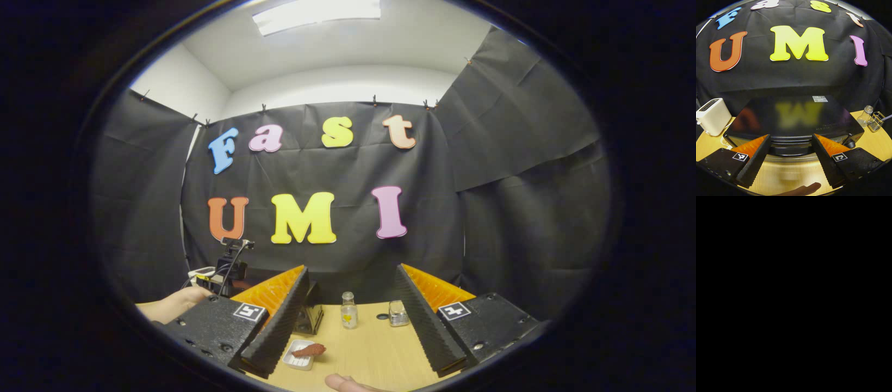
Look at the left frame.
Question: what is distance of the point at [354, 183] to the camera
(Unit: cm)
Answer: 94.6 centimeters

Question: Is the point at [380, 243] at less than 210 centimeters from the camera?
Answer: yes

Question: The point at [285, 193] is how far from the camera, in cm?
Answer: 92.2 centimeters

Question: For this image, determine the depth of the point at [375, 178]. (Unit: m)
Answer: 0.949 meters

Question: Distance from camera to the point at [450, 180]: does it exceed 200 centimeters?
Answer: no

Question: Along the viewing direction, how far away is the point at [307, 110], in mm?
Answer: 1040 millimeters

